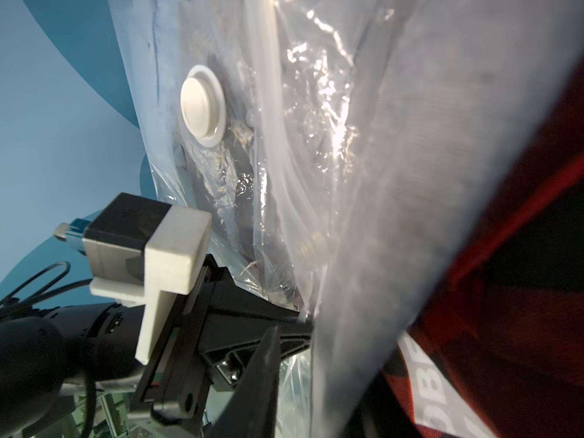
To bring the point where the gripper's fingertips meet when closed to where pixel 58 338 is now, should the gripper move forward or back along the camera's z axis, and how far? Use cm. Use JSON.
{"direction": "forward", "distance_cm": 6.5}

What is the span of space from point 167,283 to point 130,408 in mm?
70

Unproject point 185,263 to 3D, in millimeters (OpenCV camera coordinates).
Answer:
(-48, 19, 116)

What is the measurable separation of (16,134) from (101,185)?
0.15 m

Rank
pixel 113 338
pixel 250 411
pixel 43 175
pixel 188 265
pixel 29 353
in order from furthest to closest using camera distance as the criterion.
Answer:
1. pixel 43 175
2. pixel 113 338
3. pixel 29 353
4. pixel 188 265
5. pixel 250 411

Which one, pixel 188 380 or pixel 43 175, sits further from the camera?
pixel 43 175

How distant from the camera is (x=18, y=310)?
0.17m

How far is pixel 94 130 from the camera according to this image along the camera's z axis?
54.3cm

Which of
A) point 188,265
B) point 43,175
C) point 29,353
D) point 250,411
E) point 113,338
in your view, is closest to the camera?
point 250,411

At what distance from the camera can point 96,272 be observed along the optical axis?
0.410ft

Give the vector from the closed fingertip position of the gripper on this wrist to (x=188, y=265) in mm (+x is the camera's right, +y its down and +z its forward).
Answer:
(-53, -27, 20)

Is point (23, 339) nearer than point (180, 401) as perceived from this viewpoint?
No

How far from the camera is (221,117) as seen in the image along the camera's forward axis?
0.691 feet

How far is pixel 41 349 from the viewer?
0.15 meters

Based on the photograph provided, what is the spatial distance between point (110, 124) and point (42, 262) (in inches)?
12.88

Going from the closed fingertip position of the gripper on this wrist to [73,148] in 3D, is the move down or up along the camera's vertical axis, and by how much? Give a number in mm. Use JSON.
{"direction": "up", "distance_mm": 186}

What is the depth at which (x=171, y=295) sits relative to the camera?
0.14 m

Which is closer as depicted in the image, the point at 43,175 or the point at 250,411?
the point at 250,411

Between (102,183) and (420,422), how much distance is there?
0.71 metres

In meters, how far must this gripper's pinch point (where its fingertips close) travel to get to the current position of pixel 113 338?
0.14

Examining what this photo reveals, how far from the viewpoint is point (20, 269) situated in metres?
0.57

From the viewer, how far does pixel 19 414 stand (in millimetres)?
140

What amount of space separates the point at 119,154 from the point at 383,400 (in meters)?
0.69

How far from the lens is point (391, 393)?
2.89 inches

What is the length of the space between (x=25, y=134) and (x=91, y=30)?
223mm

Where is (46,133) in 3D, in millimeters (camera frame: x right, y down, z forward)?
(-481, -158, 505)

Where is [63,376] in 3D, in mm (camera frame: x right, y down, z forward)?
(-136, 88, 159)
